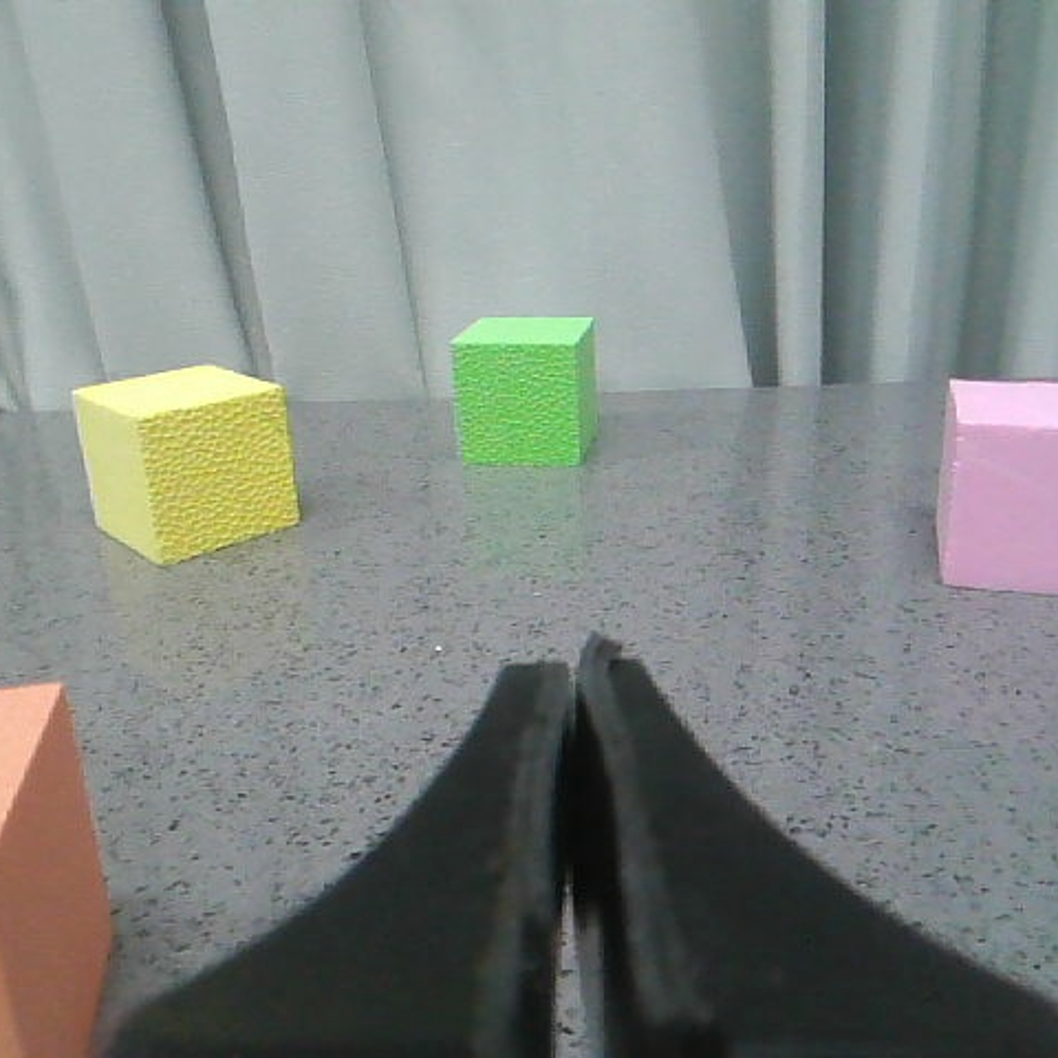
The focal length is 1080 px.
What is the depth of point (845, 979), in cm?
6.1
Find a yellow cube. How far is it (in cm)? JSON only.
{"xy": [188, 452], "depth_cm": 41.2}
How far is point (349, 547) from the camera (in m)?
0.43
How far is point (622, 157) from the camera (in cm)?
60.9
